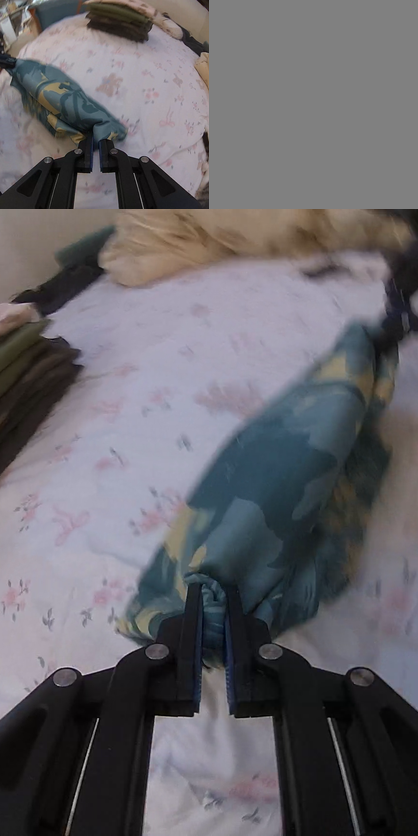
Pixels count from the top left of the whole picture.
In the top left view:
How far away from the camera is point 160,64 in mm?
308

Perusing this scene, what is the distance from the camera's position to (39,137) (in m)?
0.161

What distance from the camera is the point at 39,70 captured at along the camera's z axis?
0.121m

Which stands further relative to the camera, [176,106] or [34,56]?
[34,56]

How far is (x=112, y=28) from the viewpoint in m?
0.348

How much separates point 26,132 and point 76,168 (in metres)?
0.179

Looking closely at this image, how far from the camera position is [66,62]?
0.894 ft

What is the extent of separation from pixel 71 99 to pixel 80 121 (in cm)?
2.8

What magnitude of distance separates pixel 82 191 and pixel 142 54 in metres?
0.446

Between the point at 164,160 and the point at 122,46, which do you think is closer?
the point at 164,160

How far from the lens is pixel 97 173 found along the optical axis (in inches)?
5.79

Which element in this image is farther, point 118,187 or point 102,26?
point 102,26

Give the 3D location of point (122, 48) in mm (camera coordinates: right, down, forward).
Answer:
(74, -215, 330)

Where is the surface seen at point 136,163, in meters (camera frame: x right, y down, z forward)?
(0.026, 0.047, 0.065)

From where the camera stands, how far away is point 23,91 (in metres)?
0.140

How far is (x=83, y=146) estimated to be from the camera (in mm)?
84

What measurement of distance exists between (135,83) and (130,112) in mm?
88
